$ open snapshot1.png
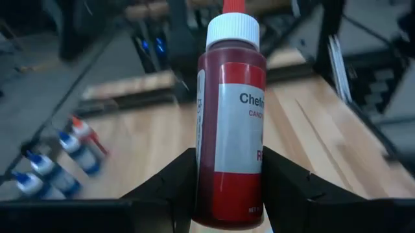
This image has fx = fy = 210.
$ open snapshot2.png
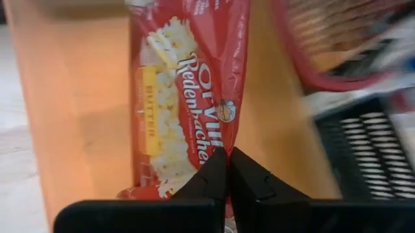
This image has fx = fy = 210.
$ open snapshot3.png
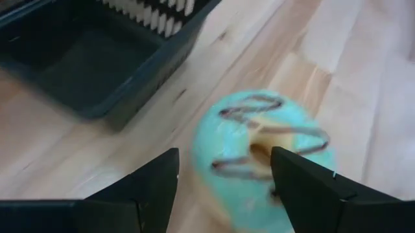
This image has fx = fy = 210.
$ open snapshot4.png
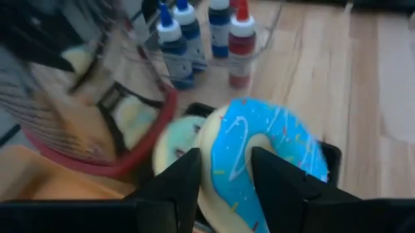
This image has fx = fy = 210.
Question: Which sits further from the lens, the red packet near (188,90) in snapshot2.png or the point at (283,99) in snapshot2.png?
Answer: the point at (283,99) in snapshot2.png

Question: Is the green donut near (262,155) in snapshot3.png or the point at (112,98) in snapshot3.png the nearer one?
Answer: the point at (112,98) in snapshot3.png

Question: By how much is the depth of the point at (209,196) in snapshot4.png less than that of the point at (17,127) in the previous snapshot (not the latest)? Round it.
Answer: 3 cm

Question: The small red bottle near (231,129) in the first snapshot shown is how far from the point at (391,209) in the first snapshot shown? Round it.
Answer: 6 cm

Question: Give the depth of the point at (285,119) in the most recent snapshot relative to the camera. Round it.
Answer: 12 cm

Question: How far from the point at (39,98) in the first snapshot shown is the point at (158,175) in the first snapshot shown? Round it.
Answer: 354 cm

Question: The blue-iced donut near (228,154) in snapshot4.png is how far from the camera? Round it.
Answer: 10 cm

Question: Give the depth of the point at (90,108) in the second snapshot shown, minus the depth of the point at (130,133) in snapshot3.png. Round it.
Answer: 6 cm

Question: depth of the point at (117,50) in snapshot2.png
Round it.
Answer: 21 cm

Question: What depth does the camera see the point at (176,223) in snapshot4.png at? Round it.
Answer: 6 cm

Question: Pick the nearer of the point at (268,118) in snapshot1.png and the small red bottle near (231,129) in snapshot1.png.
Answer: the small red bottle near (231,129) in snapshot1.png

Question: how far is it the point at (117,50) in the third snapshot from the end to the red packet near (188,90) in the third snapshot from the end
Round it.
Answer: 13 cm

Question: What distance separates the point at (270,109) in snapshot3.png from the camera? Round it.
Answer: 12 cm

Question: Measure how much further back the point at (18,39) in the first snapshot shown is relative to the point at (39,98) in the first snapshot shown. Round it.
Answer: 160 cm

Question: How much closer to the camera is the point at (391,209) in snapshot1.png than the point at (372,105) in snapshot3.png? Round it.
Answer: 14 cm

